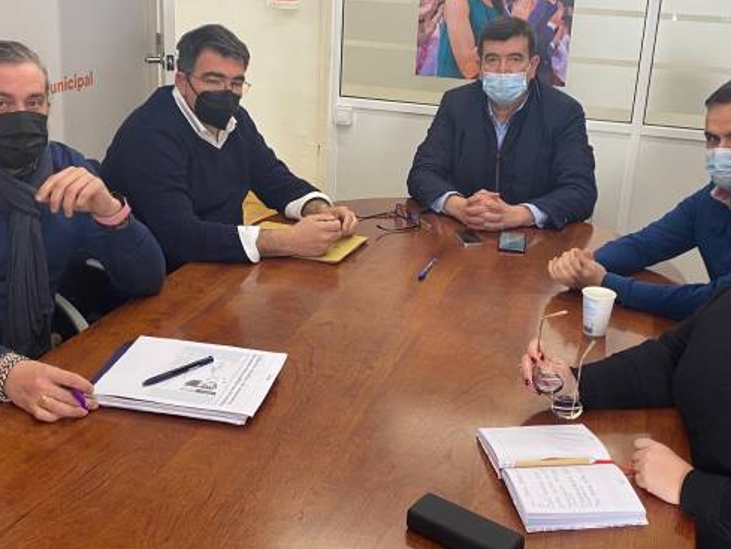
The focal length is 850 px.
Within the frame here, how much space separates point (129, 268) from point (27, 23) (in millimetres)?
1790

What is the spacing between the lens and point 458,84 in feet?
12.6

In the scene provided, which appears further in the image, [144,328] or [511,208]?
[511,208]

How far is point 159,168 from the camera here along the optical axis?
2248 millimetres

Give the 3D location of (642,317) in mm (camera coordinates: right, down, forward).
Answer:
(633, 97, 1964)

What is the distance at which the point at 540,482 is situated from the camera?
50.1 inches

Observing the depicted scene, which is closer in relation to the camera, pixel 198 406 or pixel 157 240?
pixel 198 406

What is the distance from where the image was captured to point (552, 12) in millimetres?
3624

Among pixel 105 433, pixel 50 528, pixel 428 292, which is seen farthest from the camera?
pixel 428 292

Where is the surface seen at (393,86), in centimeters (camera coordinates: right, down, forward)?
(13, -88, 392)

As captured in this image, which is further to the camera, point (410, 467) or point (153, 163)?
point (153, 163)

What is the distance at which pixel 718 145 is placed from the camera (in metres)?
2.09

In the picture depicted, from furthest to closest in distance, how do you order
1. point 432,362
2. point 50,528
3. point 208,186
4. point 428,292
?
point 208,186
point 428,292
point 432,362
point 50,528

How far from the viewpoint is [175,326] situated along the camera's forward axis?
5.74ft

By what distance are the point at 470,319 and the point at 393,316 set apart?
17 cm

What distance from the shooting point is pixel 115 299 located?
2.17 metres

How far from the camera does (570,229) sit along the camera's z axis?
2.63m

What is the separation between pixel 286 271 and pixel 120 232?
430mm

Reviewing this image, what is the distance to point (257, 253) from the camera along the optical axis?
7.03 feet

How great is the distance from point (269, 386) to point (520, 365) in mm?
498

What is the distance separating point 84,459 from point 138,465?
8 centimetres

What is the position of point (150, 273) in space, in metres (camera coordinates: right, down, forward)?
(-0.48, 0.00, 1.88)

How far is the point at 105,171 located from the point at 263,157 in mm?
500
